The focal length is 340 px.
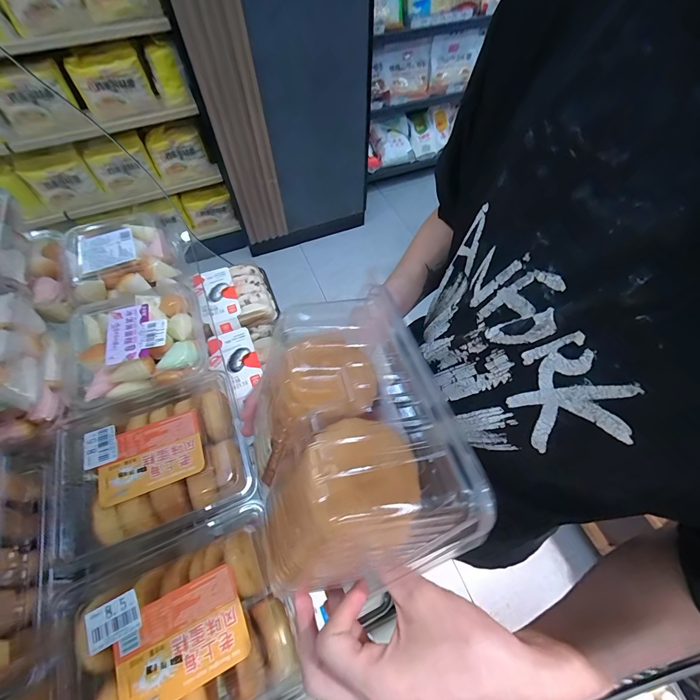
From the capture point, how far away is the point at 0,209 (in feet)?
3.639

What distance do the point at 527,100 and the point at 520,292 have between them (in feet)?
0.394

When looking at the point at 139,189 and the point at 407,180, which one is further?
the point at 407,180

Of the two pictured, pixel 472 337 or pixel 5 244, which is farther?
pixel 5 244

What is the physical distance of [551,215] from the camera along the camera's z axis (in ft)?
0.666

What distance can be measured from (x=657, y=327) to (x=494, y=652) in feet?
0.625

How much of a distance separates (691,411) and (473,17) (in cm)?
198.1

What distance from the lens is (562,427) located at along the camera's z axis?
224mm

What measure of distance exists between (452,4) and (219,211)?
4.280ft

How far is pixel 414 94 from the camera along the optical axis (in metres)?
1.657

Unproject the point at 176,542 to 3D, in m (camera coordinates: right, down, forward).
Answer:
(-0.160, 0.177, 0.315)

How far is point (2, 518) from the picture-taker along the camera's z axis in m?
0.307

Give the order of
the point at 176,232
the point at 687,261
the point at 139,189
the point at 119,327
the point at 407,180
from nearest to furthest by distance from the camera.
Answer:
the point at 687,261 < the point at 119,327 < the point at 139,189 < the point at 176,232 < the point at 407,180

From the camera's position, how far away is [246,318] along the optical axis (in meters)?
0.629

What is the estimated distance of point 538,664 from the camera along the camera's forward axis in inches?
7.29

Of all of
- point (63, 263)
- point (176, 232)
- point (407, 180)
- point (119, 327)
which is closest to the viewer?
point (119, 327)

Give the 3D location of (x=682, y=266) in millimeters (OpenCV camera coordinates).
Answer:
(146, -37, 150)

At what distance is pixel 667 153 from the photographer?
149 millimetres

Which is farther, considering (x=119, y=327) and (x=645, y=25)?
(x=119, y=327)

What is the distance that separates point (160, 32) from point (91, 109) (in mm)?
313

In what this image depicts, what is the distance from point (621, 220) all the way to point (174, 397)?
1.374 ft

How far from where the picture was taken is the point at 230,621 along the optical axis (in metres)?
0.283

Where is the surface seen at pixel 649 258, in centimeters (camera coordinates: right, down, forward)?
(14.1, -4.3, 16.1)
